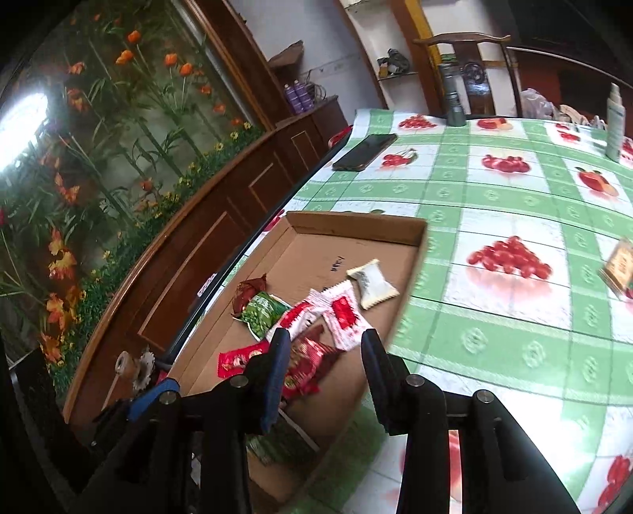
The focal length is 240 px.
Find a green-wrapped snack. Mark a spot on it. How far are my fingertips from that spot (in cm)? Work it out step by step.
Where the fingertips would meet: pixel (324, 339), depth ≈ 12.9 cm
Green-wrapped snack: pixel (264, 309), depth ≈ 24.1 cm
Ahead = object depth - fingertip depth = 24.1 - 12.9 = 11.2 cm
Right of the fingertips ≈ -6.0 cm
Down from the fingertips ≈ 0.1 cm
Total distance = √(ahead² + right² + down²) = √(11.2² + (-6.0)² + 0.1²) = 12.7 cm
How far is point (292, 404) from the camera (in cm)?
19.3
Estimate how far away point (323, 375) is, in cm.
20.0
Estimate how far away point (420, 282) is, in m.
0.226
